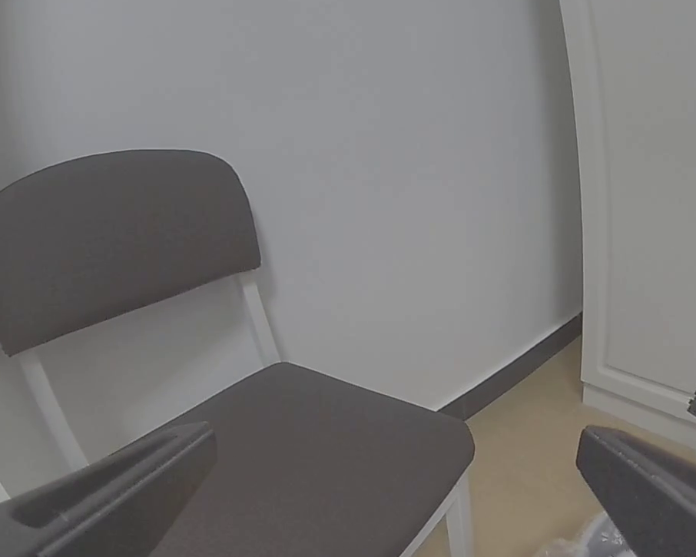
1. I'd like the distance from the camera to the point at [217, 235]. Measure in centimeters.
approximately 57.3cm
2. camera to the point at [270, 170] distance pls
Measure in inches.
approximately 26.1in
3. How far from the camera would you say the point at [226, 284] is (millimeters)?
approximately 660mm
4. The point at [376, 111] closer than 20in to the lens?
no
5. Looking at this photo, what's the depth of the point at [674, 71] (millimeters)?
approximately 503mm
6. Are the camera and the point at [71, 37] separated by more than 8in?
yes
